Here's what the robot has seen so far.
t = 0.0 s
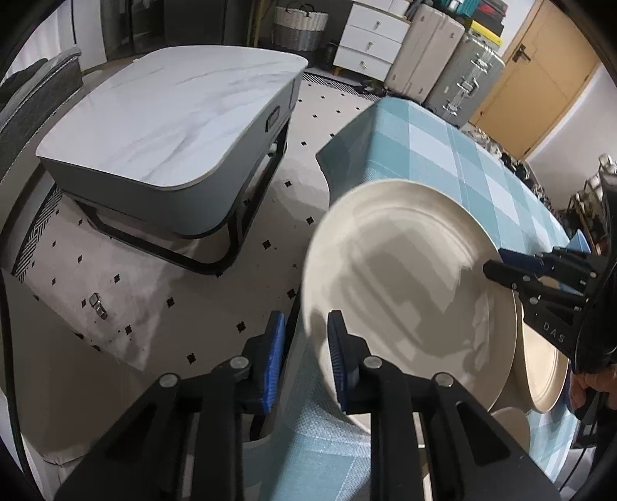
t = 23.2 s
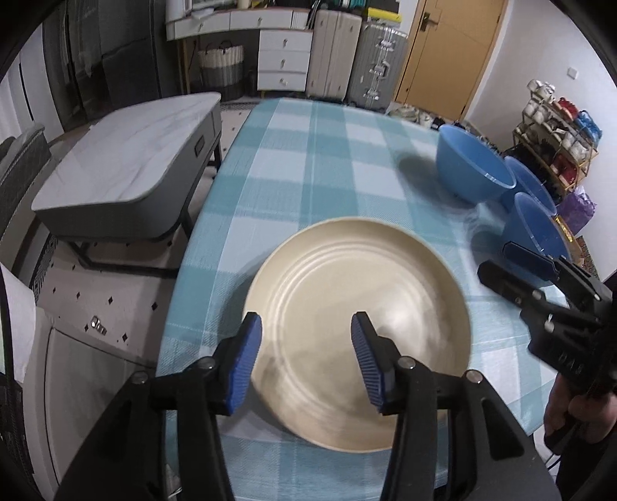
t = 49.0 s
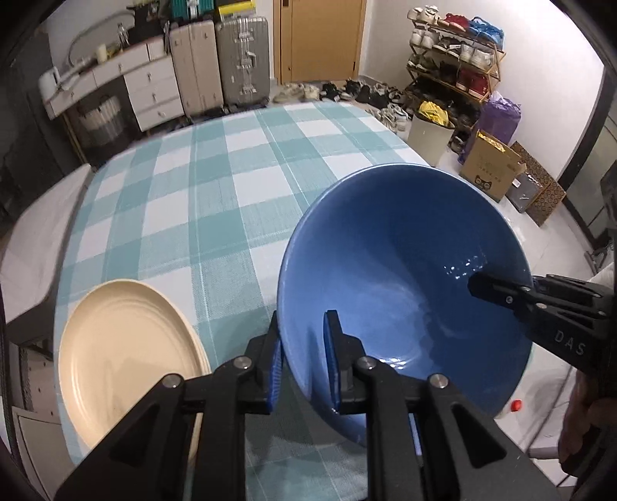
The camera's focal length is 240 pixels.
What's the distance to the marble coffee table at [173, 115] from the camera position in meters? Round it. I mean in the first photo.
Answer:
The marble coffee table at [173, 115] sits about 0.31 m away.
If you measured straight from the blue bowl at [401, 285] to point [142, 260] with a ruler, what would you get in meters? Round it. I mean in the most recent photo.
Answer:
Straight line: 0.30 m.
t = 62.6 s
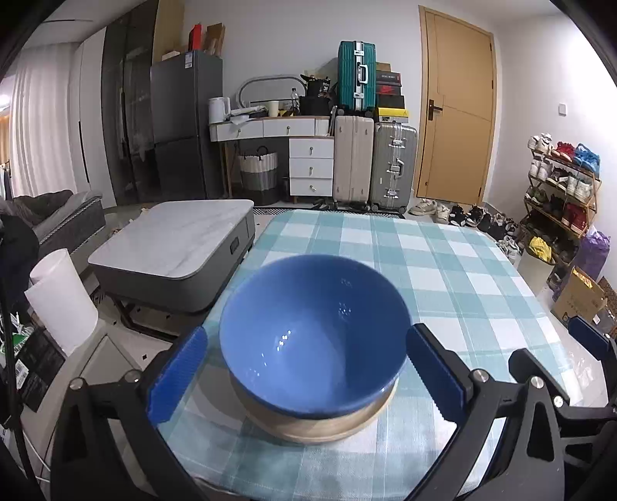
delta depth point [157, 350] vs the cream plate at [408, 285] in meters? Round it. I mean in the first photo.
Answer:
0.30 m farther.
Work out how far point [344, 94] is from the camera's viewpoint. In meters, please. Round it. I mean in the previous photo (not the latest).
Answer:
Maybe 1.55 m.
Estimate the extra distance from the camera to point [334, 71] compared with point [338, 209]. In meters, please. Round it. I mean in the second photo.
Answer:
The gap is 0.97 m.
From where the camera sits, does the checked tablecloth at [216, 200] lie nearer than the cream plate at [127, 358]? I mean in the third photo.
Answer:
no
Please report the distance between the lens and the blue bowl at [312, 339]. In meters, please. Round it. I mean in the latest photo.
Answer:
0.25 m, roughly.
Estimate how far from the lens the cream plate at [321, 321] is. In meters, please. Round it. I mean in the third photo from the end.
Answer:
Approximately 0.20 m.
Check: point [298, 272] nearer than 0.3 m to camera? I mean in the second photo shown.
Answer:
yes
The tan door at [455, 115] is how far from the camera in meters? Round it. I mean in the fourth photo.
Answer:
It's 1.71 m away.
